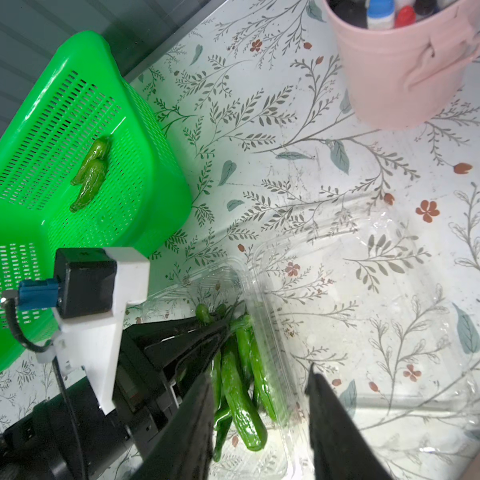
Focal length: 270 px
Hit the container seen at 404,65 from its right side, as seen in the image: would it move toward the picture's middle?

yes

To tow the green basket seen at 81,104 further from the centre of the photo, which side of it should the rope be tied to, left or right?

left

Which side should I shove the container seen at 404,65 from, right or left, so it slides out of the frame across the closer side edge?

left

